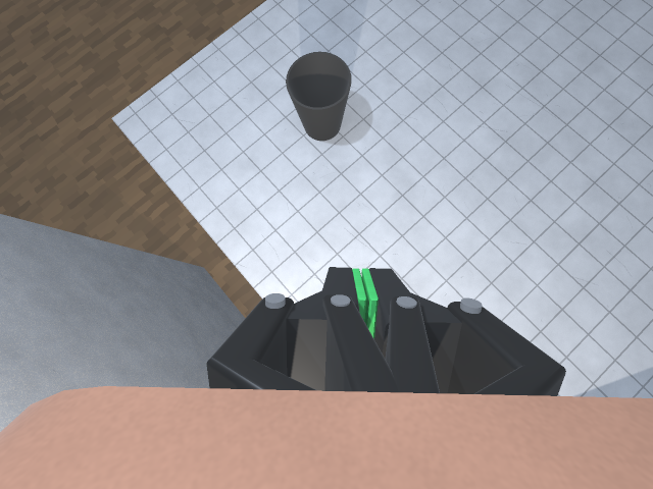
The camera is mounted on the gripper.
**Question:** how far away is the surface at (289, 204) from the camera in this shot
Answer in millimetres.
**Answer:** About 482 mm

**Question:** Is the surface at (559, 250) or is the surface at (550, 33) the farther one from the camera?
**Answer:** The surface at (550, 33)

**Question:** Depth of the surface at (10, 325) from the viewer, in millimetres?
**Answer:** About 392 mm

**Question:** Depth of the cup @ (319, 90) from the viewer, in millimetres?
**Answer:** About 472 mm

